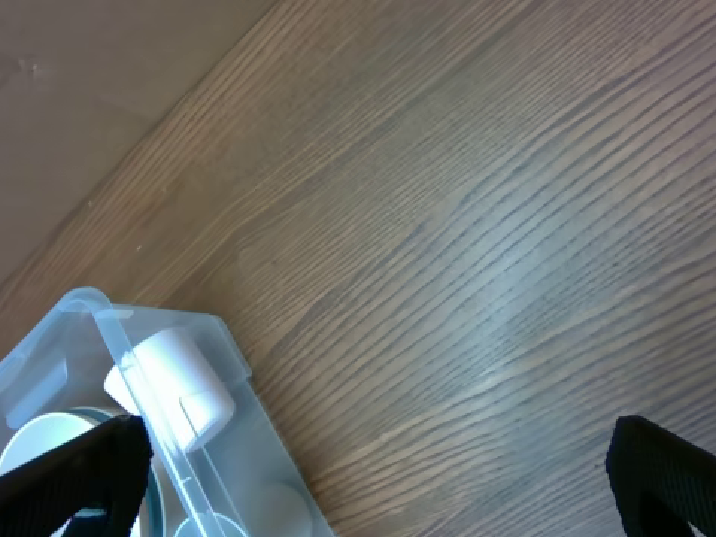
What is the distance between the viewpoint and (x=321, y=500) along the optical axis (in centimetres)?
40.2

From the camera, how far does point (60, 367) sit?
390 millimetres

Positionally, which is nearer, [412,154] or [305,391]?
[412,154]

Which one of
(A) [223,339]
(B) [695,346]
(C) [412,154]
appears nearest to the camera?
(B) [695,346]

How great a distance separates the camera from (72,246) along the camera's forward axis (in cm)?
54.9

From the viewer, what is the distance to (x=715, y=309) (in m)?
0.295

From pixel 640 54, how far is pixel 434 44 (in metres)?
0.149

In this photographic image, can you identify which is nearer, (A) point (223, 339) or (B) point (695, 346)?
(B) point (695, 346)

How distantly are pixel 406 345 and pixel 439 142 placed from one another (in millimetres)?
161

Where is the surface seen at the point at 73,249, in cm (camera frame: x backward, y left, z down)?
(-54.8, 31.8, -2.1)

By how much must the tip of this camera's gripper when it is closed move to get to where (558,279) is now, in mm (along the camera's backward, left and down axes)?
(-240, -138, -27)

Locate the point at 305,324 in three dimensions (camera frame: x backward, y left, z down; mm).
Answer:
(-418, 45, 48)

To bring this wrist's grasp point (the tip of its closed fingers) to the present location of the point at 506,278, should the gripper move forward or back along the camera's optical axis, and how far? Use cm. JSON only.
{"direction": "forward", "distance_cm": 25.5}

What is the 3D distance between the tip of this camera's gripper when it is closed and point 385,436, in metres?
0.303

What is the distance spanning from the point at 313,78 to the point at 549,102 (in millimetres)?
202

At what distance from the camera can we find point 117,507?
87 millimetres

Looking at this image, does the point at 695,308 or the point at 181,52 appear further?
the point at 181,52

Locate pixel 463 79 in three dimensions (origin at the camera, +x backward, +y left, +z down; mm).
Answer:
(-371, -82, -146)

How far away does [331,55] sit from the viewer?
0.422 metres

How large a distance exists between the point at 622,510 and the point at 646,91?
0.318 metres

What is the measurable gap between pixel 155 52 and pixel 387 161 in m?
0.236

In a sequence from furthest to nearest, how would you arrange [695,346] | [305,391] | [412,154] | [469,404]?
[305,391], [412,154], [469,404], [695,346]

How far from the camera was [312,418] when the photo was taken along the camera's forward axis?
410 mm

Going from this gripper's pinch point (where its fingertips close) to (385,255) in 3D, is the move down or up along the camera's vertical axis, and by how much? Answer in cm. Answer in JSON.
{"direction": "up", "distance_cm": 4.5}

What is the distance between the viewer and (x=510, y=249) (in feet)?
1.146

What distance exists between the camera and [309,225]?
0.422 meters

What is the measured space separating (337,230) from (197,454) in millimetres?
199
